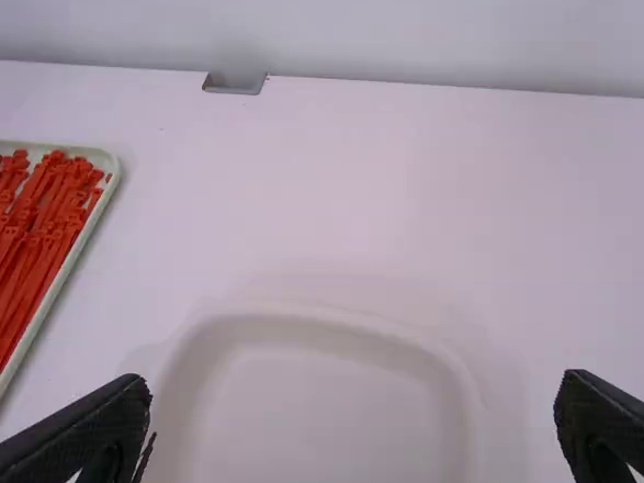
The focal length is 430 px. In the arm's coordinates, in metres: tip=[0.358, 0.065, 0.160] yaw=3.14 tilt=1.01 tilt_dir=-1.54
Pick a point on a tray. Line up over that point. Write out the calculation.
Tray: pixel (106, 168)
Where the gripper would land: (375, 466)
Error right in the picture ≈ -0.235 m
Error up in the picture ≈ 0.242 m
Picture right, in the arm's axes = (cos(yaw), sin(yaw)) = (cos(3.14), sin(3.14)) = (-1.000, 0.002)
Picture up, in the arm's axes = (-sin(yaw), cos(yaw)) = (-0.002, -1.000)
Move = error right * picture right + error up * picture up = -0.235 * (-1.000, 0.002) + 0.242 * (-0.002, -1.000) = (0.235, -0.242) m
New position = tip + move = (0.358, 0.065) + (0.235, -0.242) = (0.593, -0.177) m
Distance to move = sqrt(0.235^2 + (-0.242)^2) = 0.337 m
Lined up before the move (within 0.02 m)? 0.337 >= 0.02, so no
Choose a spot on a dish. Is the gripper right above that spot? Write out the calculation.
Dish: pixel (330, 313)
Where the gripper would land: (375, 466)
Error right in the picture ≈ -0.025 m
Error up in the picture ≈ 0.085 m
Picture right, in the arm's axes = (cos(yaw), sin(yaw)) = (cos(3.14), sin(3.14)) = (-1.000, 0.002)
Picture up, in the arm's axes = (-sin(yaw), cos(yaw)) = (-0.002, -1.000)
Move = error right * picture right + error up * picture up = -0.025 * (-1.000, 0.002) + 0.085 * (-0.002, -1.000) = (0.025, -0.085) m
New position = tip + move = (0.358, 0.065) + (0.025, -0.085) = (0.383, -0.020) m
Distance to move = sqrt(0.025^2 + (-0.085)^2) = 0.089 m
Lined up (within 0.02 m)? 0.089 >= 0.02, so no
